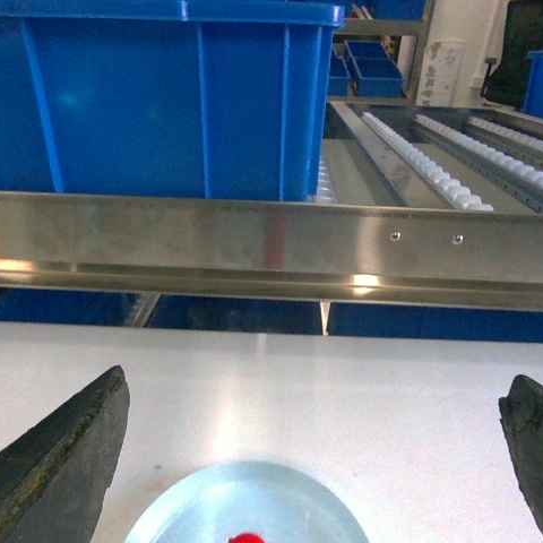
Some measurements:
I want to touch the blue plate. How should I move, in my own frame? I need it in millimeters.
13 millimetres to the left; 259 millimetres down; 140 millimetres forward.
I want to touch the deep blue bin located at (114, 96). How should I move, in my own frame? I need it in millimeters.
143 millimetres to the left; 18 millimetres up; 306 millimetres forward.
